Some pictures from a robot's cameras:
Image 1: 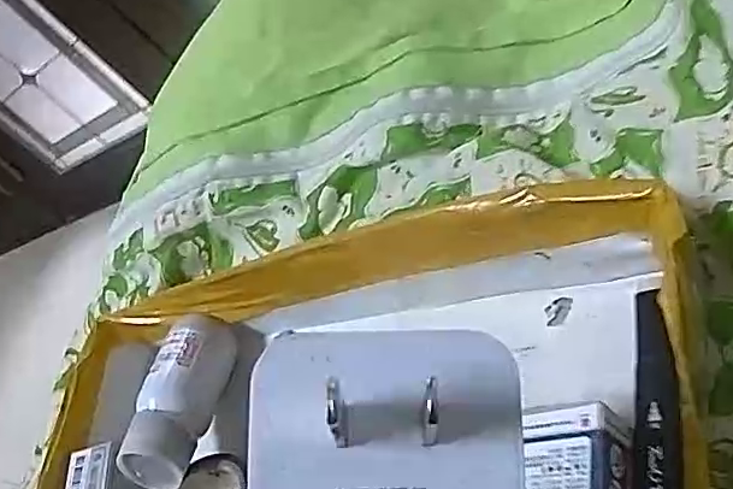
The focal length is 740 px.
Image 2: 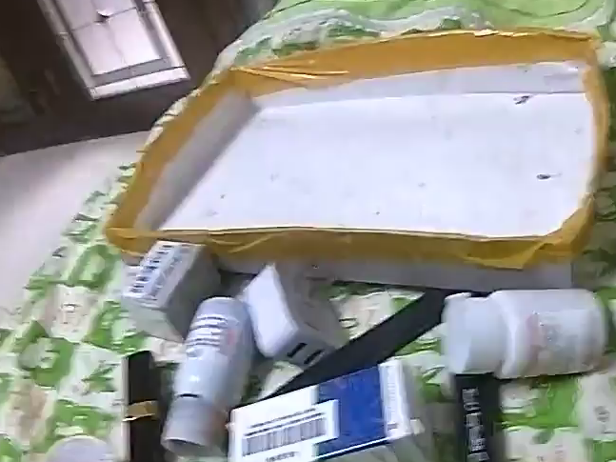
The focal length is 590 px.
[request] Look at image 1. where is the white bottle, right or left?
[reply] left
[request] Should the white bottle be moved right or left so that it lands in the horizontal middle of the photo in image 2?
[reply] left
